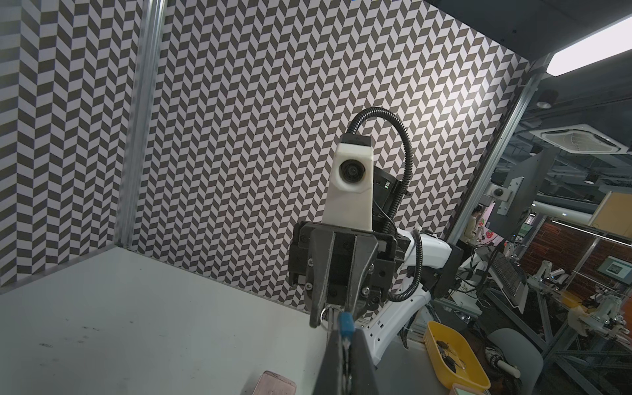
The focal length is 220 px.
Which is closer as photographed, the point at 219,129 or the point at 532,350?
the point at 219,129

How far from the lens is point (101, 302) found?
502mm

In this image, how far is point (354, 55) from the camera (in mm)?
618

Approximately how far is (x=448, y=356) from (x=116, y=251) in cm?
111.4

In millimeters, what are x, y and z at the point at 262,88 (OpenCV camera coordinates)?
(-223, -343, 629)

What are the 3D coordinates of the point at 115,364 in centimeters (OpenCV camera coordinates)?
(-42.7, 25.9, 41.4)

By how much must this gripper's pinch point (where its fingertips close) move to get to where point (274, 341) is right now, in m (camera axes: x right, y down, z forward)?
(-0.181, 0.264, 0.499)

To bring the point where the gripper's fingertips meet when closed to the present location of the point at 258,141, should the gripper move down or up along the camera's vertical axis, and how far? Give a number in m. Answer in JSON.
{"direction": "up", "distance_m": 0.265}

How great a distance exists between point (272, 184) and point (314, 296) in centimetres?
61.0

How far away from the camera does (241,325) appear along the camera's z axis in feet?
1.96

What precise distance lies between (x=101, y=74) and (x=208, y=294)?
0.56 m

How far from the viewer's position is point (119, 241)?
69.0 centimetres

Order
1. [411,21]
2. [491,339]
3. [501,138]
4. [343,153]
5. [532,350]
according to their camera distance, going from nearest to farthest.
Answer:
[343,153] < [411,21] < [501,138] < [532,350] < [491,339]

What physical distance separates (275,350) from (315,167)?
0.49 metres

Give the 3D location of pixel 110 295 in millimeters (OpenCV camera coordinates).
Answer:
(-551, 175, 524)

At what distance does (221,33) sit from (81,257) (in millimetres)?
680

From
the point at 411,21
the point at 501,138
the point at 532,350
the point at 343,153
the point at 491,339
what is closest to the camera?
the point at 343,153

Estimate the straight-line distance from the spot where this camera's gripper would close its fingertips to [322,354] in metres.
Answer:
0.61

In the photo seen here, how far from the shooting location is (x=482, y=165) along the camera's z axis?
27.67 inches

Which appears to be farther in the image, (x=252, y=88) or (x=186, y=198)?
(x=186, y=198)

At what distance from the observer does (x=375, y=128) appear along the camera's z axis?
670 mm

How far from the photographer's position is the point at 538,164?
22.67 inches

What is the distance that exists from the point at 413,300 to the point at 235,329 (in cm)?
46.2

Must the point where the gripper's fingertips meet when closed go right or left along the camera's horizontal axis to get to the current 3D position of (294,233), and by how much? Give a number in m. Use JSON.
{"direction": "left", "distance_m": 0.043}

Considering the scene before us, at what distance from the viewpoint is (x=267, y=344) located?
57.9cm

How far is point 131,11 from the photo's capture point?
52.5cm
